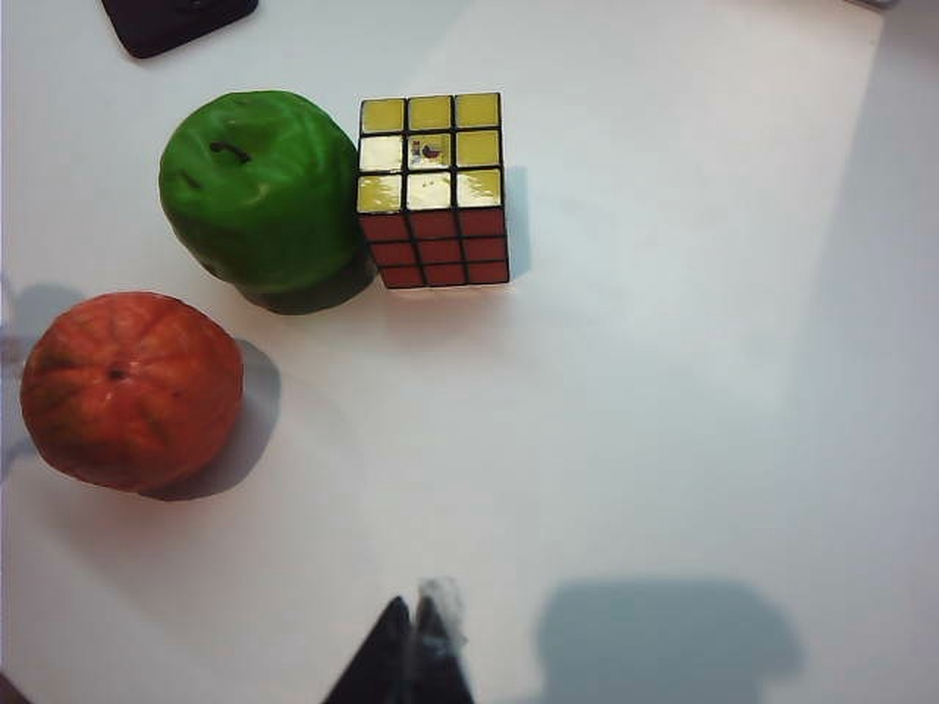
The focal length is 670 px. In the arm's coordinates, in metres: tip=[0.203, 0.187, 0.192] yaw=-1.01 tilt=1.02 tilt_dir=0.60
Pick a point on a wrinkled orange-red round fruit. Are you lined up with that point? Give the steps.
Wrinkled orange-red round fruit: at (132, 377)
Going straight down, the gripper lands at: (486, 656)
Gap right in the picture: about -0.114 m
Gap up in the picture: about 0.080 m
Picture right, in the arm's axes = (cos(yaw), sin(yaw)) = (cos(-1.01), sin(-1.01)) = (0.532, -0.847)
Picture up, in the arm's axes = (-sin(yaw), cos(yaw)) = (0.847, 0.532)
Move = gap right * picture right + gap up * picture up = -0.114 * (0.532, -0.847) + 0.080 * (0.847, 0.532) = (0.007, 0.139) m
Target = tip + move = (0.203, 0.187) + (0.007, 0.139) = (0.210, 0.326) m
Distance to move = sqrt(0.007^2 + 0.139^2) = 0.139 m
Lined up (within 0.02 m)? 0.139 >= 0.02, so no
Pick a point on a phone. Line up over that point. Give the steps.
Phone: at (151, 28)
Going straight down, the gripper lands at: (486, 656)
Gap right in the picture: about -0.188 m
Gap up in the picture: about 0.312 m
Picture right, in the arm's axes = (cos(yaw), sin(yaw)) = (cos(-1.01), sin(-1.01)) = (0.532, -0.847)
Picture up, in the arm's axes = (-sin(yaw), cos(yaw)) = (0.847, 0.532)
Move = gap right * picture right + gap up * picture up = -0.188 * (0.532, -0.847) + 0.312 * (0.847, 0.532) = (0.164, 0.325) m
Target = tip + move = (0.203, 0.187) + (0.164, 0.325) = (0.367, 0.512) m
Distance to move = sqrt(0.164^2 + 0.325^2) = 0.364 m
Lined up to begin with (within 0.02 m)? 0.364 >= 0.02, so no
